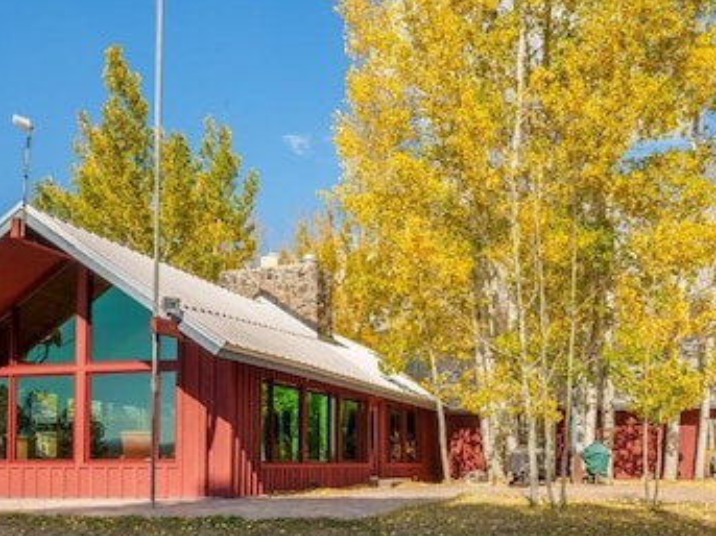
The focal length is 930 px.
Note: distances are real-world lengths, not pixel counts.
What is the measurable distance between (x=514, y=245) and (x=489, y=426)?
8.19 meters

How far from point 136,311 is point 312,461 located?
4.57 meters

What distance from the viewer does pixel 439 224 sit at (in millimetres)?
17009

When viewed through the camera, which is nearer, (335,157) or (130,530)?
(130,530)

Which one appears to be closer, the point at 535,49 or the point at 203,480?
the point at 203,480

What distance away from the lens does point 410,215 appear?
16448 millimetres

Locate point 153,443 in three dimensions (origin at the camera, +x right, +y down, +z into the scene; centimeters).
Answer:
(-268, 230, 1223)

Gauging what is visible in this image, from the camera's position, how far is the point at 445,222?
17038mm

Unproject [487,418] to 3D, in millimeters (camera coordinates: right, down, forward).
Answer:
(2732, 3169, 19516)

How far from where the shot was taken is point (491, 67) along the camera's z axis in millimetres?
16510

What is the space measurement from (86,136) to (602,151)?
21550 millimetres

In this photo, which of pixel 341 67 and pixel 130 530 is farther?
pixel 341 67

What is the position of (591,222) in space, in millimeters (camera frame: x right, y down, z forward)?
(4333, -850, 17186)

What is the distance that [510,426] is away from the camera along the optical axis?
19.4 m

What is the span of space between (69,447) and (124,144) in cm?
1555

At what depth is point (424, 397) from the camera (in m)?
23.5

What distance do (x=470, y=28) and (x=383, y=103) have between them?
126 inches

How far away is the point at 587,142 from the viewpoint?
13.2 m

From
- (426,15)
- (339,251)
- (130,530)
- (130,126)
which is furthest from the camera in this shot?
(339,251)

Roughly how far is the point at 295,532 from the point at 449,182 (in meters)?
8.96

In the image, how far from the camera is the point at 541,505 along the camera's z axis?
12.4m

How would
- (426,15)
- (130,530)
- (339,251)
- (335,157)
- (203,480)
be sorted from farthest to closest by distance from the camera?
(339,251) > (335,157) > (426,15) > (203,480) > (130,530)

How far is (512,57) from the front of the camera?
16646 mm
